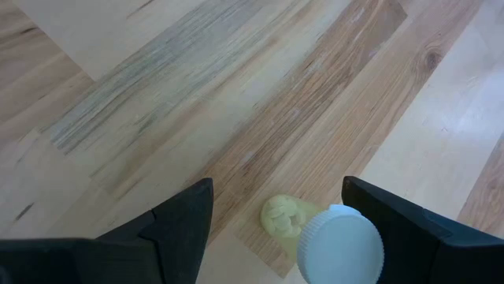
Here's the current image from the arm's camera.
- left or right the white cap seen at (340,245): right
